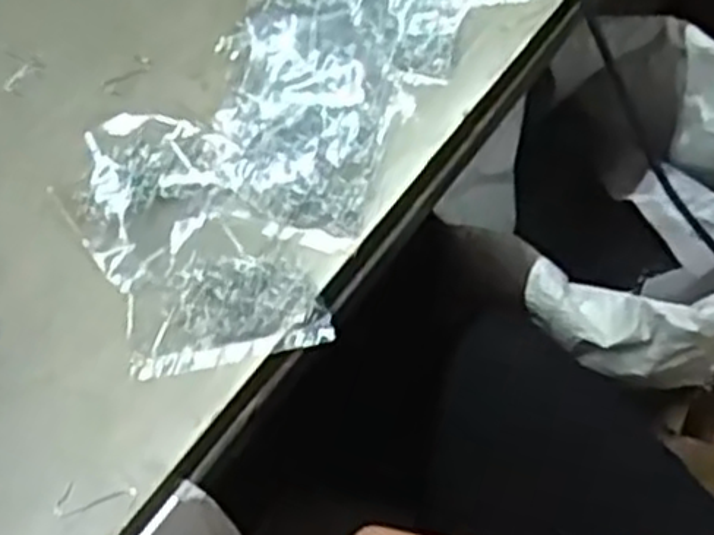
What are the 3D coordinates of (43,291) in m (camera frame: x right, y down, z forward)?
(-0.160, 0.012, 0.485)

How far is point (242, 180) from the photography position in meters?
0.517

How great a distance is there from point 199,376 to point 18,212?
0.146 meters

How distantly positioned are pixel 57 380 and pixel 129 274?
66mm

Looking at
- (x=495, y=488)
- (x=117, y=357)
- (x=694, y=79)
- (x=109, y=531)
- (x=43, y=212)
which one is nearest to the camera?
(x=109, y=531)

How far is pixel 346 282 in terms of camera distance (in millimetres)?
493

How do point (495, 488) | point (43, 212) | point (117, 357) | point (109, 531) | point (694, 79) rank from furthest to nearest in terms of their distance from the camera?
point (694, 79)
point (495, 488)
point (43, 212)
point (117, 357)
point (109, 531)

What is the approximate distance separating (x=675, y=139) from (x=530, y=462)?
316 mm

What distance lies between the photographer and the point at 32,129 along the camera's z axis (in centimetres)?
55.5

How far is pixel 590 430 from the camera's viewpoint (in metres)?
0.610

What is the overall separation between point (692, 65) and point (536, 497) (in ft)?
1.180

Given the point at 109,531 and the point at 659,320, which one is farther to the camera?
the point at 659,320

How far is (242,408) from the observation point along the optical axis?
1.500 ft

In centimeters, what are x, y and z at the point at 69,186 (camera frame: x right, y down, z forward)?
(-15.7, -4.4, 51.9)

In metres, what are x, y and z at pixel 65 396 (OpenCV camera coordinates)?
(-0.139, 0.062, 0.453)

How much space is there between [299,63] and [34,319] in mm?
207

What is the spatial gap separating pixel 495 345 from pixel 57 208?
0.975 ft

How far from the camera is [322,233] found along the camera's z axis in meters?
0.506

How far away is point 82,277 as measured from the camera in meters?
0.490

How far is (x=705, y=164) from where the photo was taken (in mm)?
762

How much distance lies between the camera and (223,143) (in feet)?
1.739

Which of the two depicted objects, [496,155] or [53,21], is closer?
[53,21]

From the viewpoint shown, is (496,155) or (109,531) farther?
(496,155)
